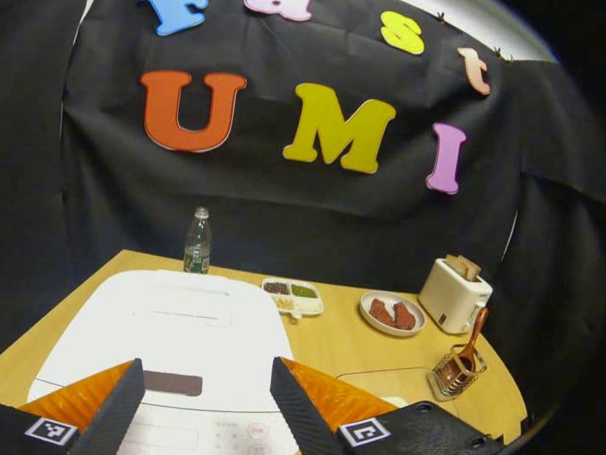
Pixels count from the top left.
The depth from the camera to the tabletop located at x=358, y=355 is 50.6 centimetres.
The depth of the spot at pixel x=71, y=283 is 72.1 centimetres.
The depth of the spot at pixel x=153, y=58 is 60.3 centimetres.
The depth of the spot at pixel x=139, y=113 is 65.2 centimetres.
